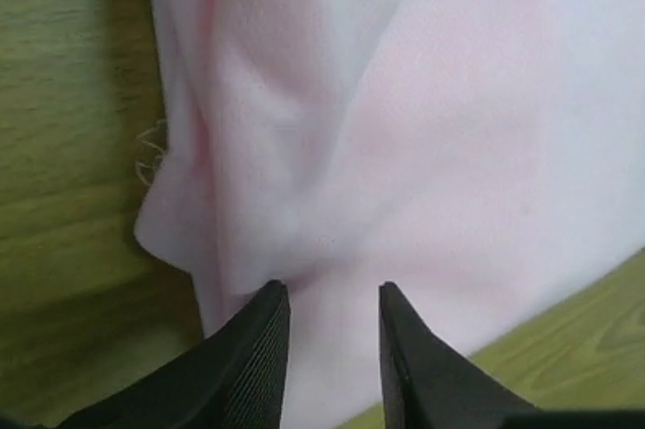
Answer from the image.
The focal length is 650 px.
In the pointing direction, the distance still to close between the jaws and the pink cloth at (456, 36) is 2.5 inches.
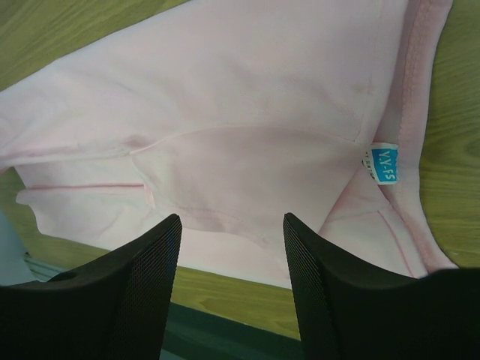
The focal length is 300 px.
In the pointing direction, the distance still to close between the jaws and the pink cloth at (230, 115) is 3.7 inches.
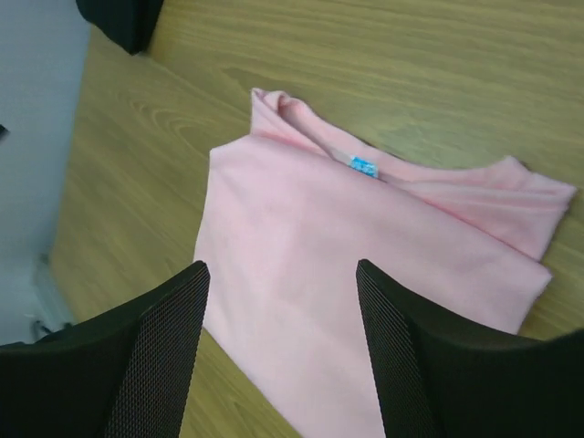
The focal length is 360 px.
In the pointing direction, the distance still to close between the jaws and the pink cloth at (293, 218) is 3.4 inches.
